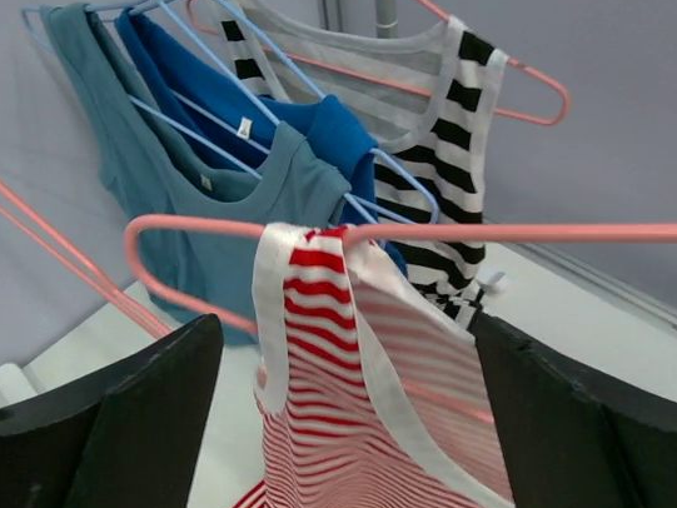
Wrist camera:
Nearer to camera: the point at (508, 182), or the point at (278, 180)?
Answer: Looks like the point at (278, 180).
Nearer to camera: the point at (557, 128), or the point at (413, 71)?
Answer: Looks like the point at (413, 71).
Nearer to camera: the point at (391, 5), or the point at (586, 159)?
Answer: Looks like the point at (391, 5).
